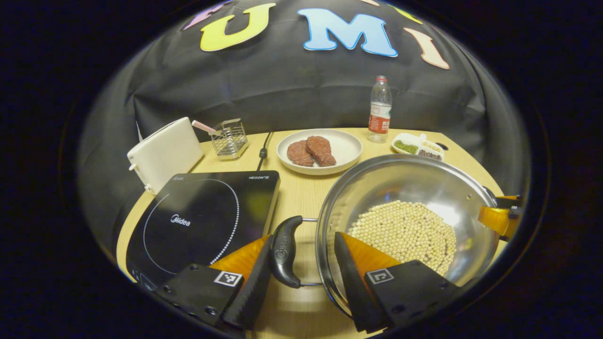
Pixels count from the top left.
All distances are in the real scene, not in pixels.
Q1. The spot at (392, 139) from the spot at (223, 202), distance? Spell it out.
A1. Fifty centimetres.

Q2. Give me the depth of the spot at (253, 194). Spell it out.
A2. Twenty centimetres.

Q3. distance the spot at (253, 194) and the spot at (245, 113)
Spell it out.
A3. Forty-two centimetres.

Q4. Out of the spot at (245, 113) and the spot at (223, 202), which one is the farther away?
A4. The spot at (245, 113).

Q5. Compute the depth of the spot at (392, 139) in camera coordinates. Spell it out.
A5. Forty-two centimetres.

